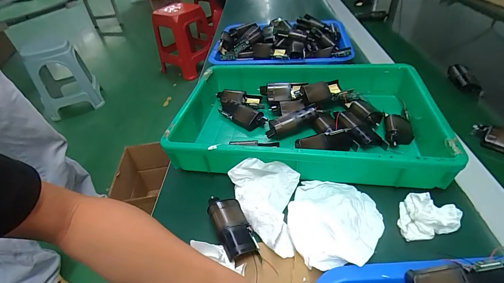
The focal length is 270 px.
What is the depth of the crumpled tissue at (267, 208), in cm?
31.3
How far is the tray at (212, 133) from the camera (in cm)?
42.1
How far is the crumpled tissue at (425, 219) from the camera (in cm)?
28.6
